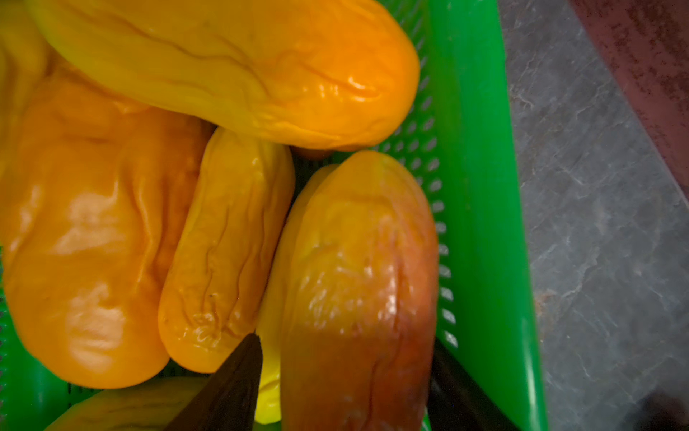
Q: In end-effector terms, how much left/right and up/down until the tool tip points at the yellow-orange mango seen at (298, 72)?
A: 1.3 cm left; 9.0 cm up
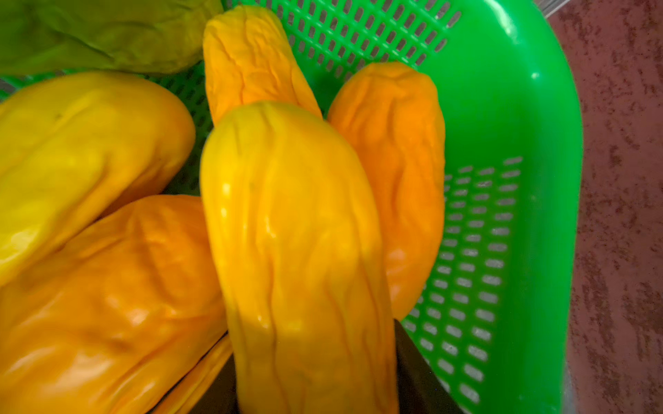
Q: In end-effector terms, how much left/right and up/down until the tool tip points at the yellow mango seen at (291, 214)?
A: 1.0 cm left; 5.7 cm up
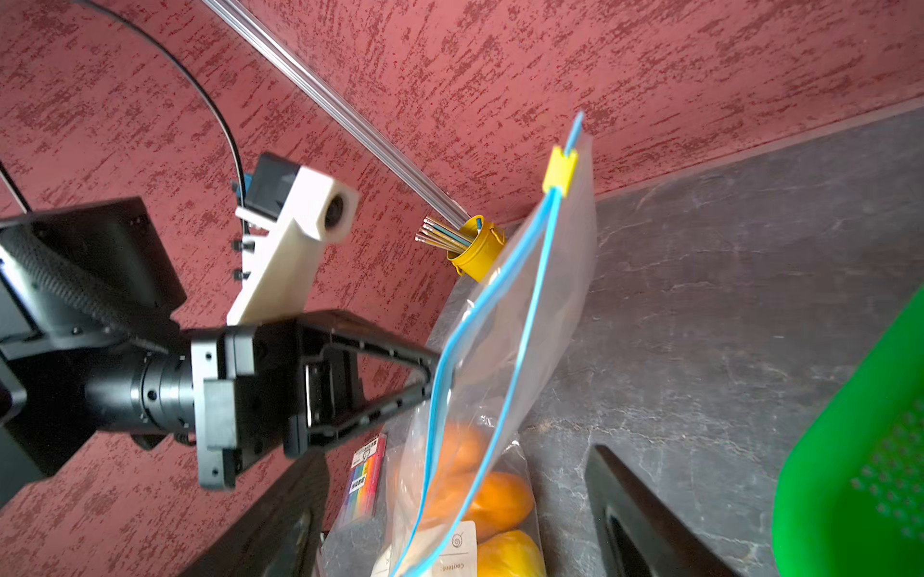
Q: In end-effector terms, how much left/right and up/down until the tool tip points at the green basket seen at (819, 544)?
A: 15.8 cm right; 7.0 cm down
